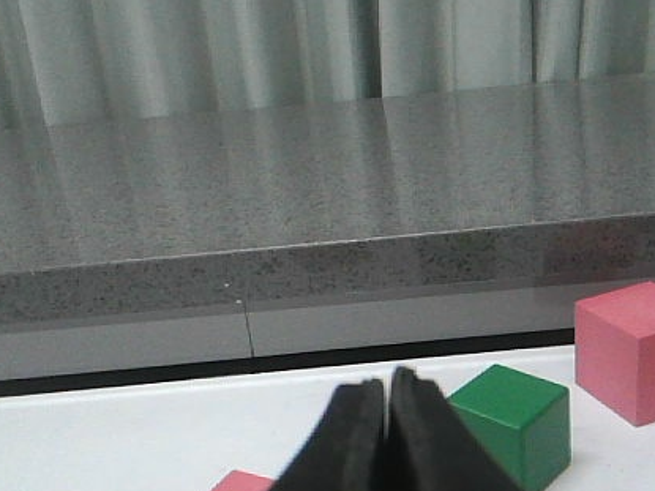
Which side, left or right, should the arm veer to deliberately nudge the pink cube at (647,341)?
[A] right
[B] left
A
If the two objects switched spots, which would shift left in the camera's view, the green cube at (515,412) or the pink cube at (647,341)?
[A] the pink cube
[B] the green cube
A
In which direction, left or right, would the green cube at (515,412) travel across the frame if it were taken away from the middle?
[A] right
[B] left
A
